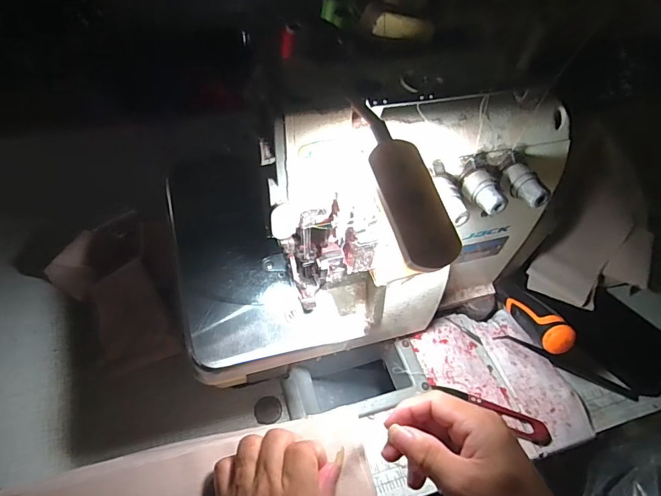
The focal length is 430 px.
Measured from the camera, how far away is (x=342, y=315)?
378 millimetres

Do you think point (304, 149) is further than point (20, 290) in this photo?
No

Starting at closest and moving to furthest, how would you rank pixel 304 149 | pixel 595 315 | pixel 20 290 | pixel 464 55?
pixel 304 149 → pixel 20 290 → pixel 595 315 → pixel 464 55

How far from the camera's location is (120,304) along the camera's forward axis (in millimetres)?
396

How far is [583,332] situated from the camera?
0.471 metres

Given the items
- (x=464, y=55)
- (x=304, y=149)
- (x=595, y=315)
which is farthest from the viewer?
(x=464, y=55)

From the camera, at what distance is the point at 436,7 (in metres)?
0.543

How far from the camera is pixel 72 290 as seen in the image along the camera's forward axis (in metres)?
0.414

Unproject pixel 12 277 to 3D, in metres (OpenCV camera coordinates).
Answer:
(-0.333, 0.031, 0.429)

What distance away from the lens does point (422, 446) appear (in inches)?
10.54

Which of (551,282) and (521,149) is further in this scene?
(551,282)

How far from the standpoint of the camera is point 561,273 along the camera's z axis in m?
0.486

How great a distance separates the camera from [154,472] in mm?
286

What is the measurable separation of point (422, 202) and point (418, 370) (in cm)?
23.5

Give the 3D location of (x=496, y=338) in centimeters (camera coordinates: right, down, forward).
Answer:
(16.8, 9.2, 44.5)

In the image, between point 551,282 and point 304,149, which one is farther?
point 551,282

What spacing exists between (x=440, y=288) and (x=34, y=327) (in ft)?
1.267

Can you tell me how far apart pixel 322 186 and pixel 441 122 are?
0.092m

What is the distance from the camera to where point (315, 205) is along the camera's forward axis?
0.298 meters

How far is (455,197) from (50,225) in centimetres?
43.7

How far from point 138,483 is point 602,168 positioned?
1.772 ft

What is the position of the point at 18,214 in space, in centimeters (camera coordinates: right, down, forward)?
(-34.7, -3.7, 45.7)

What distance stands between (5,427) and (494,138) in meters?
0.453
